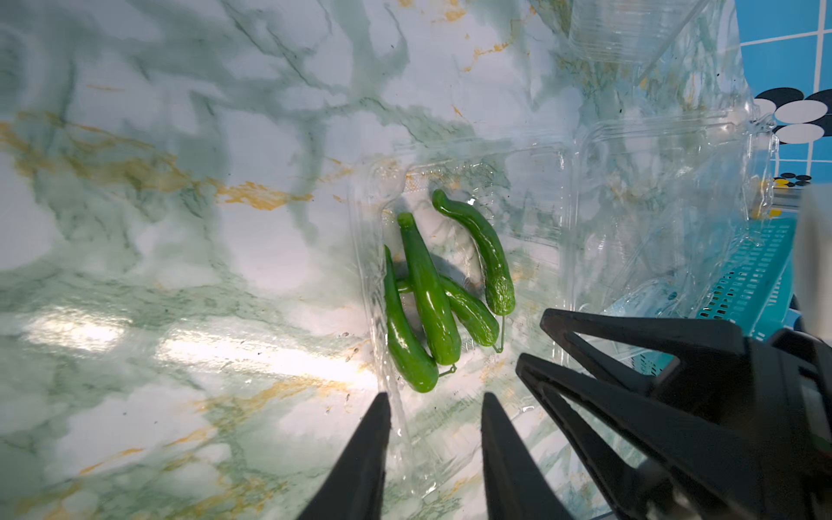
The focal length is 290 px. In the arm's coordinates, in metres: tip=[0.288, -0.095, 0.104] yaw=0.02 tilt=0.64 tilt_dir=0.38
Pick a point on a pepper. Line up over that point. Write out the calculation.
Pepper: at (431, 300)
Spot straight below the gripper: (338, 303)
Gap right in the picture ≈ 0.048 m
Gap up in the picture ≈ -0.002 m
Picture right, in the arm's axes = (cos(yaw), sin(yaw)) = (cos(0.02), sin(0.02)) = (1.000, 0.020)
Picture up, in the arm's axes = (-sin(yaw), cos(yaw)) = (-0.020, 1.000)
Move = gap right × picture right + gap up × picture up = 0.048 × (1.000, 0.020) + (-0.002) × (-0.020, 1.000) = (0.048, -0.001) m
Target = tip + move = (0.288, -0.095) + (0.048, -0.001) = (0.336, -0.096) m
Distance to move = √(0.048² + (-0.001)²) = 0.048 m
Lined up already (within 0.02 m)? 0.048 ≥ 0.02, so no
